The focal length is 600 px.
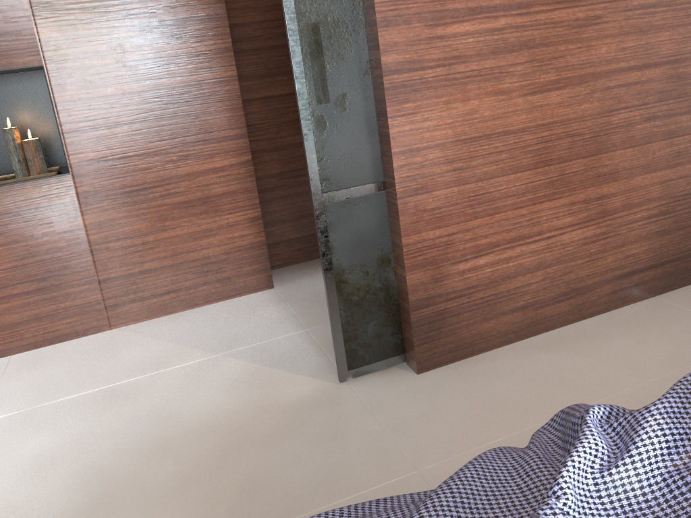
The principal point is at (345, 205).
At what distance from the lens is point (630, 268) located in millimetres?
2454

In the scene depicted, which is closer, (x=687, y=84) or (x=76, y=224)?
(x=687, y=84)

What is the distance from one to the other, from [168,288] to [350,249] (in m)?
1.34

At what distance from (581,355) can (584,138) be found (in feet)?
2.63

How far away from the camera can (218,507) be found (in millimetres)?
1646

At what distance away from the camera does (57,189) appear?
277cm

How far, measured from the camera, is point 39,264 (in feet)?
9.19

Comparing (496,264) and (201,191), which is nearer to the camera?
(496,264)

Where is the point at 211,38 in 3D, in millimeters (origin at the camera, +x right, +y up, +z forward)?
(-649, 810, 2887)

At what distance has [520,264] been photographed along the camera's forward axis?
225 cm

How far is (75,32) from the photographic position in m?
2.68

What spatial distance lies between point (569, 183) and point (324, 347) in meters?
1.18

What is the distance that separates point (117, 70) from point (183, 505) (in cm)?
193

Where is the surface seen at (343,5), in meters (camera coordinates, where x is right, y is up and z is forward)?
(-0.01, 0.65, 1.93)

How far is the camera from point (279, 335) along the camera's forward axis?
2652mm

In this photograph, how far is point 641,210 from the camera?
2417 mm

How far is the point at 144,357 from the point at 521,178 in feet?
5.81

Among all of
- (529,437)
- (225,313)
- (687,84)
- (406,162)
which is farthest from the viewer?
(225,313)

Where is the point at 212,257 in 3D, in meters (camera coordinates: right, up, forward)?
(-0.69, -0.27, 3.09)

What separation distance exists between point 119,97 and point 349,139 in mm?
1349

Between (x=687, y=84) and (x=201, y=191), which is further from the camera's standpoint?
(x=201, y=191)

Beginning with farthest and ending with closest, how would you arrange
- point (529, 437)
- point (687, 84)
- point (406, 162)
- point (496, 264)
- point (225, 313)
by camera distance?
point (225, 313) → point (687, 84) → point (496, 264) → point (406, 162) → point (529, 437)

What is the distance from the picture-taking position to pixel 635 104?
2308mm
